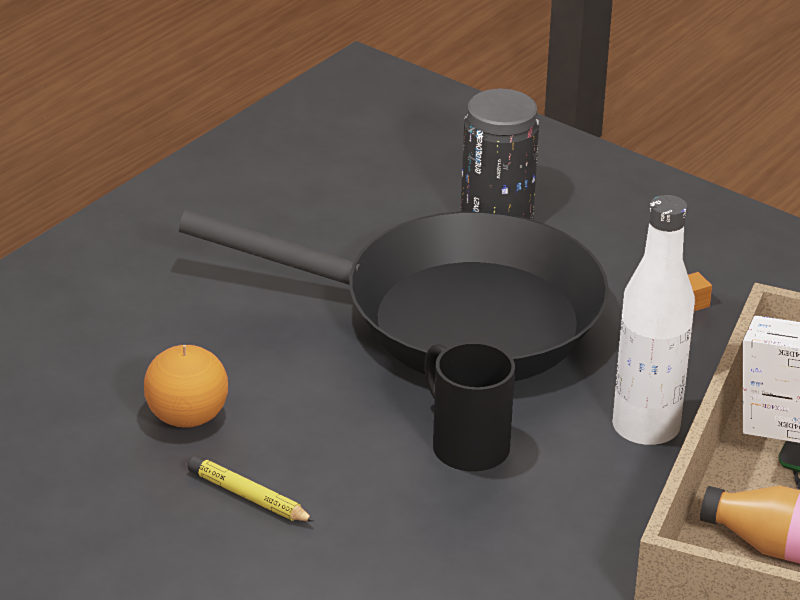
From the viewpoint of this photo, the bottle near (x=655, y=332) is 2.0 m away.
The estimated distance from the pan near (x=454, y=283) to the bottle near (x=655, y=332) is 0.3 m.
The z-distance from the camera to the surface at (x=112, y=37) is 4.0 m.
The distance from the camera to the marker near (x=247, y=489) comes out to 2.0 m.
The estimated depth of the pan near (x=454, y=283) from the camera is 2.3 m.
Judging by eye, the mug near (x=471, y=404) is 2.0 m from the camera.
